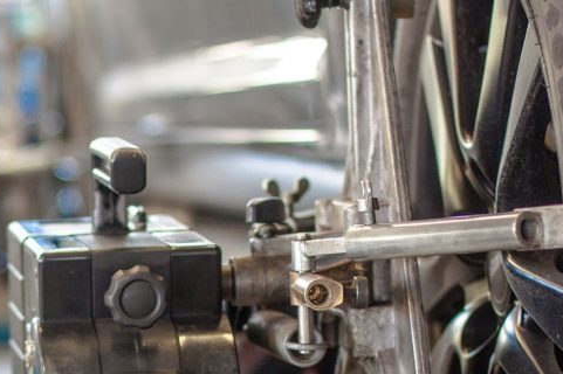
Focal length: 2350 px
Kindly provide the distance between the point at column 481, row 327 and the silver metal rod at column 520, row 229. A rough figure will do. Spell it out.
One foot

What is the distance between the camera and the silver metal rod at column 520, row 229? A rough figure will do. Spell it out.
Four feet

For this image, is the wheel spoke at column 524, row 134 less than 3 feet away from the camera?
No

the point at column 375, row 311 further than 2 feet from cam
Yes

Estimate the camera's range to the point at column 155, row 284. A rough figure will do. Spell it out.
Five feet

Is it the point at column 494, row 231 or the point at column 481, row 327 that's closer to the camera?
The point at column 494, row 231

